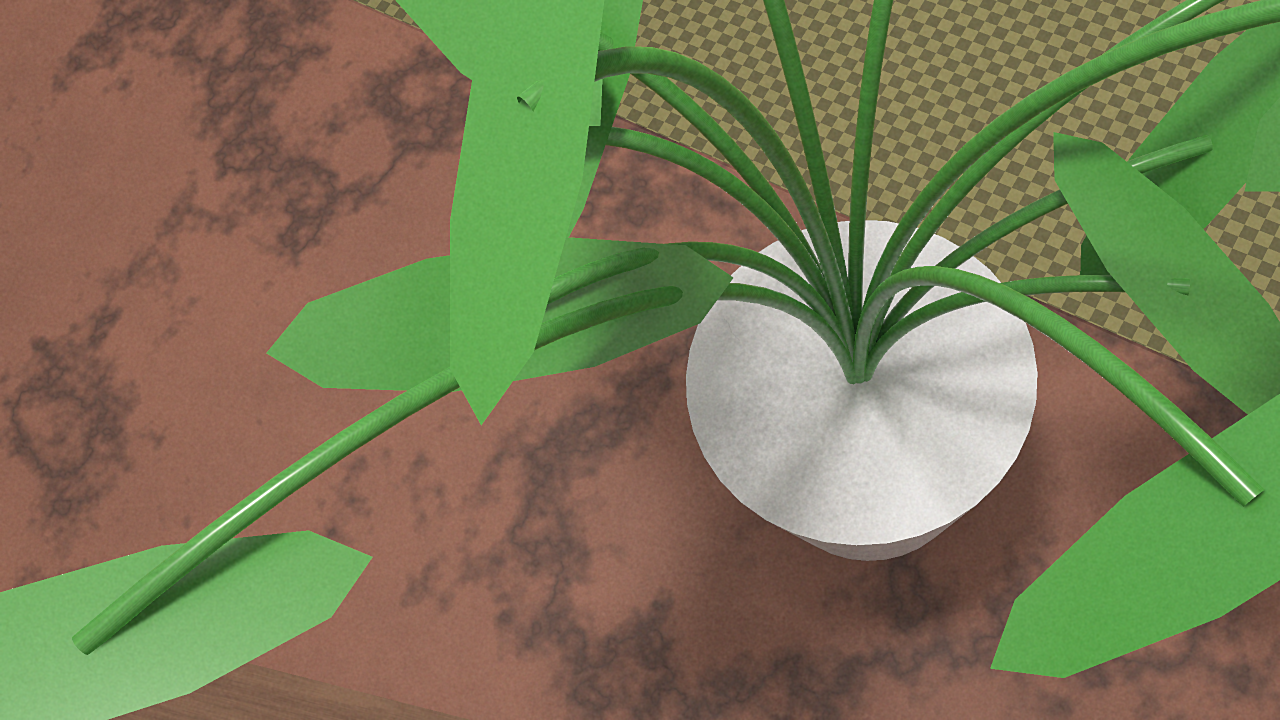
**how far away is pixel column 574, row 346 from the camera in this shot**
approx. 246 mm

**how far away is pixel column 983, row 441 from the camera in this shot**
approx. 363 mm

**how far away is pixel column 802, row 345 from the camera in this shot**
approx. 385 mm

